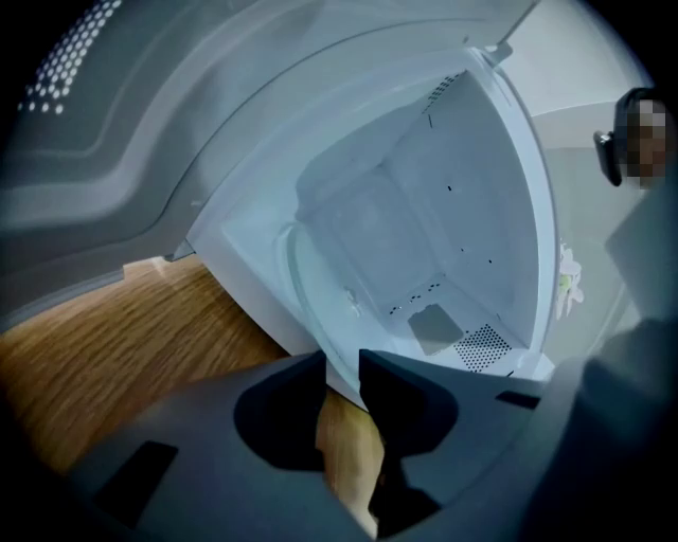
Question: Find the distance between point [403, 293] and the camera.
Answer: Around 0.356 m.

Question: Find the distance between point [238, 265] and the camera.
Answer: Around 0.082 m.

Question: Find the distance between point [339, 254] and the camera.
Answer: Around 0.320 m.

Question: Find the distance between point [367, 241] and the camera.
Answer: Around 0.317 m.

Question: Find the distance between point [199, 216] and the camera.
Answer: Around 0.066 m.

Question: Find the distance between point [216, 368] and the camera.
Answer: Around 0.071 m.

